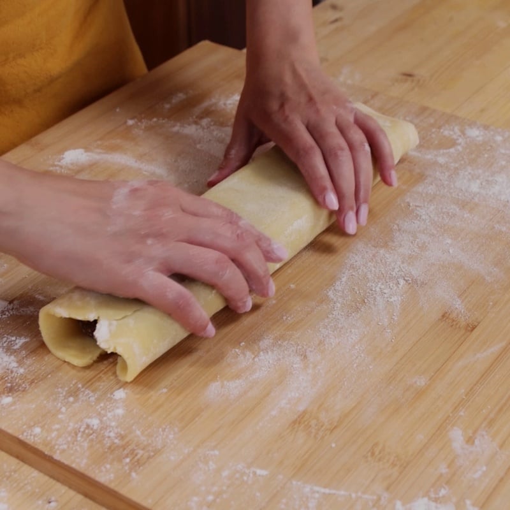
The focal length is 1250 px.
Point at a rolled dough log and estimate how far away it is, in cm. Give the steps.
Location: (159, 331)
Opposite edges: (62, 359), (406, 122)
Apparent size = sqrt((406 - 62)**2 + (359 - 122)**2) = 418 px
Actual size ~ 32.0 cm
Depth = focal length * actual size / apparent size = 1250 * 32.0 / 418 = 95.7 cm
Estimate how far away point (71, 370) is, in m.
0.941
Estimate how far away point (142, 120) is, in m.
1.211
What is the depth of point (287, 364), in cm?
94.5
